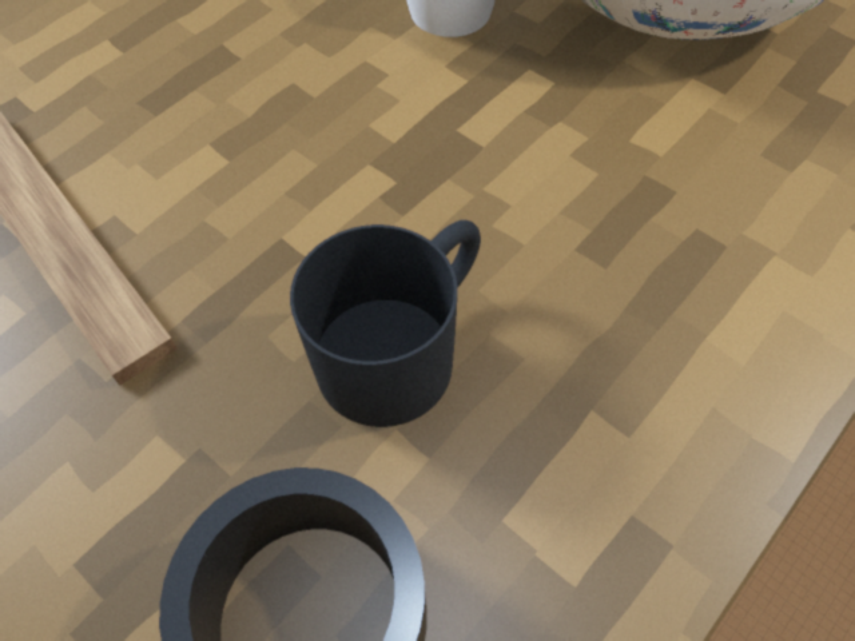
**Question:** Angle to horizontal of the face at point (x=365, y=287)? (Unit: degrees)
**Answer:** around 88 degrees

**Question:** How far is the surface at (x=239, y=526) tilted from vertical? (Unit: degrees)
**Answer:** around 0 degrees

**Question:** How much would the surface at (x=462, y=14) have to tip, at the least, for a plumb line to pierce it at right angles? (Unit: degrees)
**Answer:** around 80 degrees

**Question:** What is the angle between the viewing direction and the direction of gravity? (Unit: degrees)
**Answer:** around 32 degrees

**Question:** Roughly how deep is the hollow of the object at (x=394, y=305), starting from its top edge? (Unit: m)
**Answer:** around 0.058 m

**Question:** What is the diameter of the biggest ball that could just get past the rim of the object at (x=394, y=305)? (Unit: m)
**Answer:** around 0.069 m

